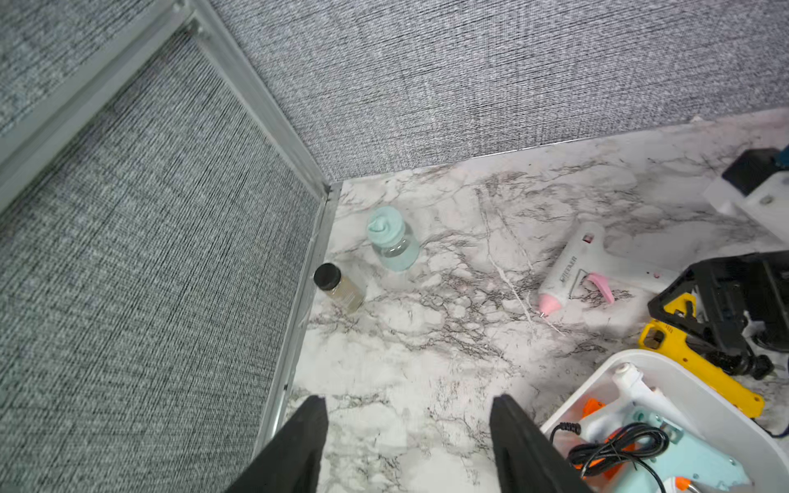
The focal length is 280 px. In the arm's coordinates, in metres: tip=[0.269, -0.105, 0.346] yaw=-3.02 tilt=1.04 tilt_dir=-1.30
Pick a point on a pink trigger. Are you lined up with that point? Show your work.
Pink trigger: pixel (603, 287)
Where the gripper would land if lowered vertically: (465, 426)
Gap right in the picture ≈ 0.215 m
Gap up in the picture ≈ 0.158 m
Picture right, in the arm's axes = (cos(yaw), sin(yaw)) = (cos(-3.02), sin(-3.02)) = (-0.993, -0.121)
Picture up, in the arm's axes = (-sin(yaw), cos(yaw)) = (0.121, -0.993)
Move = gap right × picture right + gap up × picture up = 0.215 × (-0.993, -0.121) + 0.158 × (0.121, -0.993) = (-0.194, -0.183) m
Goal = tip + move = (0.269, -0.105) + (-0.194, -0.183) = (0.075, -0.288) m
Distance to move = √((-0.194)² + (-0.183)²) = 0.267 m
Lined up (within 0.02 m)? 0.267 ≥ 0.02, so no
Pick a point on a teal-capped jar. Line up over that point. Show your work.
Teal-capped jar: pixel (391, 238)
Where the gripper would land if lowered vertically: (465, 426)
Gap right in the picture ≈ -0.085 m
Gap up in the picture ≈ 0.246 m
Picture right, in the arm's axes = (cos(yaw), sin(yaw)) = (cos(-3.02), sin(-3.02)) = (-0.993, -0.121)
Picture up, in the arm's axes = (-sin(yaw), cos(yaw)) = (0.121, -0.993)
Move = gap right × picture right + gap up × picture up = -0.085 × (-0.993, -0.121) + 0.246 × (0.121, -0.993) = (0.114, -0.234) m
Goal = tip + move = (0.269, -0.105) + (0.114, -0.234) = (0.383, -0.339) m
Distance to move = √(0.114² + (-0.234)²) = 0.260 m
Lined up before moving (within 0.02 m)? 0.260 ≥ 0.02, so no
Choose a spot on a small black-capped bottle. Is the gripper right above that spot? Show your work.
Small black-capped bottle: pixel (337, 284)
Where the gripper would land if lowered vertically: (465, 426)
Gap right in the picture ≈ -0.175 m
Gap up in the picture ≈ 0.184 m
Picture right, in the arm's axes = (cos(yaw), sin(yaw)) = (cos(-3.02), sin(-3.02)) = (-0.993, -0.121)
Picture up, in the arm's axes = (-sin(yaw), cos(yaw)) = (0.121, -0.993)
Move = gap right × picture right + gap up × picture up = -0.175 × (-0.993, -0.121) + 0.184 × (0.121, -0.993) = (0.196, -0.162) m
Goal = tip + move = (0.269, -0.105) + (0.196, -0.162) = (0.465, -0.267) m
Distance to move = √(0.196² + (-0.162)²) = 0.254 m
Lined up (within 0.02 m)? 0.254 ≥ 0.02, so no
